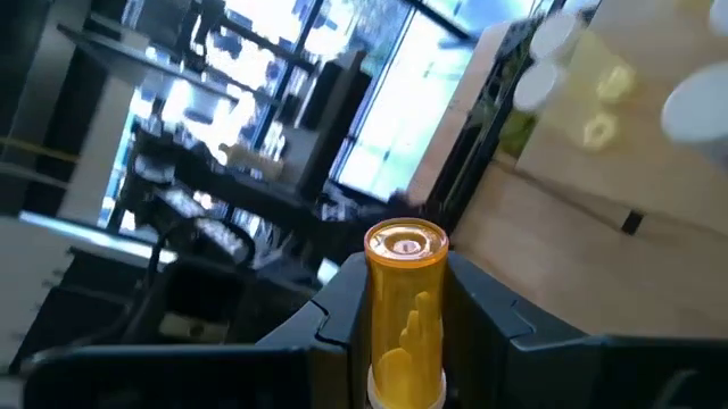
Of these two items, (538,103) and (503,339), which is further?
(538,103)

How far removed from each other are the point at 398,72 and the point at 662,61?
306.6cm

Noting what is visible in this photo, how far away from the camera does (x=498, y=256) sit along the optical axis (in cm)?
45.0

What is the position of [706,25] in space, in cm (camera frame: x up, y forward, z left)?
(9.1, 18.7, -17.1)

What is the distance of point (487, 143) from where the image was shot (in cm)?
52.4

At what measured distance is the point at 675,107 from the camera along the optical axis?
12.5 centimetres

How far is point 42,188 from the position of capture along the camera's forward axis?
262.1cm

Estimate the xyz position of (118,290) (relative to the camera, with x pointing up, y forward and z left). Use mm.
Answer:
(-627, 2673, 1850)

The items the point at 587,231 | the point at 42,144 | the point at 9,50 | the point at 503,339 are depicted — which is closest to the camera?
the point at 503,339

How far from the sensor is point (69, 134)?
2.593 metres

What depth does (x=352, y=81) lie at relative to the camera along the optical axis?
2.708 ft

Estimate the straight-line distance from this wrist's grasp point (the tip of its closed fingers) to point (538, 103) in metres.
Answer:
0.132

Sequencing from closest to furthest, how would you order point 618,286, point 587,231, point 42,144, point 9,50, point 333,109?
point 618,286 < point 587,231 < point 333,109 < point 9,50 < point 42,144

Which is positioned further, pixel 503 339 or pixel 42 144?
pixel 42 144

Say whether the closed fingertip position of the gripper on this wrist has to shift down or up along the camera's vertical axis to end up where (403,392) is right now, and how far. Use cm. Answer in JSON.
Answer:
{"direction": "down", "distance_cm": 3.2}

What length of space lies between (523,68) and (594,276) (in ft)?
0.948

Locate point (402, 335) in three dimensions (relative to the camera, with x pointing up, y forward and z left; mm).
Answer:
(-34, 94, -8)

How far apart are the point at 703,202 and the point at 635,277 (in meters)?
0.177

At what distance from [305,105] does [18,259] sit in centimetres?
289.0

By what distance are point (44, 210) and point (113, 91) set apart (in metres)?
1.012

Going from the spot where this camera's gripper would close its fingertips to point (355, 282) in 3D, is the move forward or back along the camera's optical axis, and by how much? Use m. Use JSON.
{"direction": "back", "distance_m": 0.025}

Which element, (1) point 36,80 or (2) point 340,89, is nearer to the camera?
(2) point 340,89

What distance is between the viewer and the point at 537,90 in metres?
0.192

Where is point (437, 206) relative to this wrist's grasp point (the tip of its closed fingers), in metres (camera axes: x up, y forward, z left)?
(0.016, 0.451, -0.089)

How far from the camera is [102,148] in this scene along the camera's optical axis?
8.766 ft

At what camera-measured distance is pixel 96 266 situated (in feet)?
8.760

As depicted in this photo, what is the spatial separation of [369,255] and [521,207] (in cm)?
39.3
